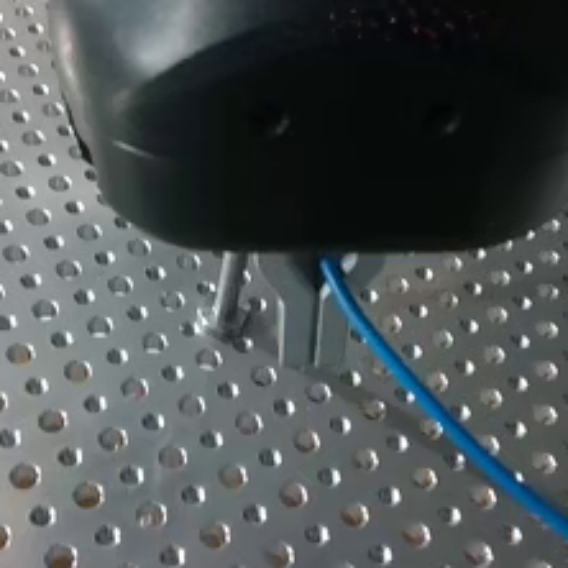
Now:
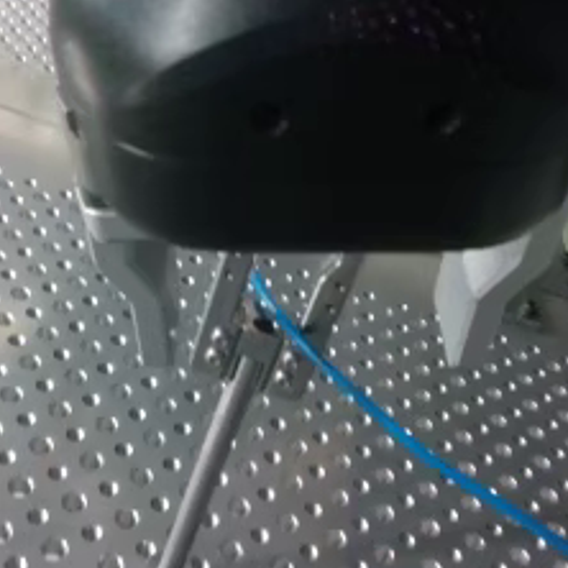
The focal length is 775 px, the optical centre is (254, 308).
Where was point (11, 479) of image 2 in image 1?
[80, 231]
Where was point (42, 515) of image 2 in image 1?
[109, 263]
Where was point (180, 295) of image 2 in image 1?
hidden
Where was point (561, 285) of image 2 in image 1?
out of view
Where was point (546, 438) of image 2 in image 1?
out of view
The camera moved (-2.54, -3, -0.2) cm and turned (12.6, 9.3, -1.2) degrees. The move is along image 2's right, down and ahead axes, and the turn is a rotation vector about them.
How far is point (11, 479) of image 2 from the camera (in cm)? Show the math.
Same point in image 1: (80, 231)
Lens distortion: small
With the camera's turn undone = (80, 231) rotated by (-12.6, -9.3, 1.2) degrees = (-59, 398)
Disparity in y = 398 - 479 = -81 px
Pixels from centre = 398 - 308 = 90 px
Depth = (focal length · move down - pixels from centre · move ahead) / disparity = (775 · (-3) - 90 · (-0.2)) / (-81) = (-2325 - (-18)) / (-81) = -2307 / (-81) = 28.5 cm
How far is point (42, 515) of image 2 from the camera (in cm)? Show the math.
Same point in image 1: (109, 263)
Lens distortion: small
With the camera's turn undone = (109, 263) rotated by (-12.6, -9.3, 1.2) degrees = (-30, 432)
Disparity in y = 432 - 515 = -83 px
Pixels from centre = 432 - 308 = 124 px
Depth = (focal length · move down - pixels from centre · move ahead) / disparity = (775 · (-3) - 124 · (-0.2)) / (-83) = (-2325 - (-24.8)) / (-83) = -2300.2 / (-83) = 27.7 cm
